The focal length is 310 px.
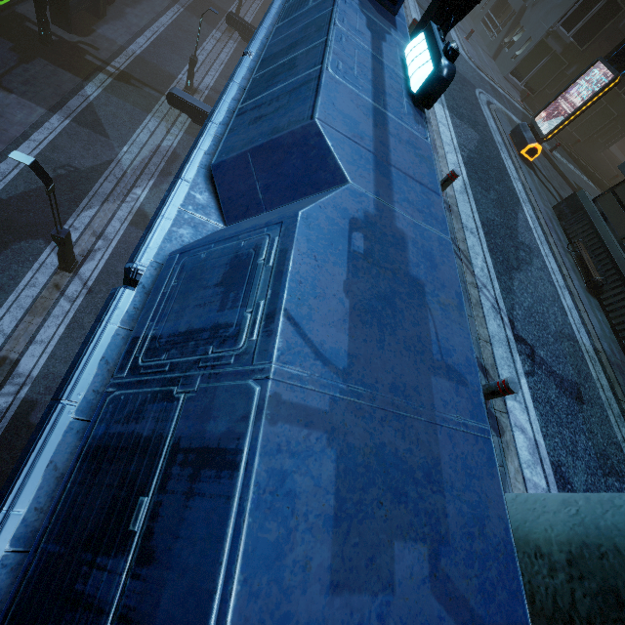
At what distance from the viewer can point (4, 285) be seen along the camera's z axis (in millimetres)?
12703

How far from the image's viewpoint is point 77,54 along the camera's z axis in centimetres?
2008

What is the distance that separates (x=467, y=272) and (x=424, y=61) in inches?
162

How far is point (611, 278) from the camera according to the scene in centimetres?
937

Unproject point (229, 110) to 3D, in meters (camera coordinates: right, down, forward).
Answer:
(-0.82, -2.00, 3.09)

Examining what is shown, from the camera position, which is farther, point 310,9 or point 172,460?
point 310,9

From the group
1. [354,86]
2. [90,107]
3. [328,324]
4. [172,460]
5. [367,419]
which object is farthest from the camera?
[90,107]

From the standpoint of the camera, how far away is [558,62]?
800 inches

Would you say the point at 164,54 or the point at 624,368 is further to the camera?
the point at 164,54

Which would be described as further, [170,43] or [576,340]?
[170,43]

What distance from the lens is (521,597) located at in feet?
4.00

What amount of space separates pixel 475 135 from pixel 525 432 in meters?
10.8

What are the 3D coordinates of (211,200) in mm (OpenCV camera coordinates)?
(-794, -878, 2455)

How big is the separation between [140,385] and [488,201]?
1015 centimetres

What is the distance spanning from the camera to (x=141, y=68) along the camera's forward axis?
2231 cm

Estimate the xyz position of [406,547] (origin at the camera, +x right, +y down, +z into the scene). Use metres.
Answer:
(0.33, 0.82, 1.09)

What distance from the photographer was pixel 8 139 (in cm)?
1546

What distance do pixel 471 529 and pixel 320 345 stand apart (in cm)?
95

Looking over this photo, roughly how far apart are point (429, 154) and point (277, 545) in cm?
309

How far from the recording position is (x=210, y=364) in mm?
1288

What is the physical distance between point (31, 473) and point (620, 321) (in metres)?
12.6

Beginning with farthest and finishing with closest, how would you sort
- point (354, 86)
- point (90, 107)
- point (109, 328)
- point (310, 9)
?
point (90, 107)
point (310, 9)
point (109, 328)
point (354, 86)

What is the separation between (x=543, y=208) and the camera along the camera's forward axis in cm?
1123
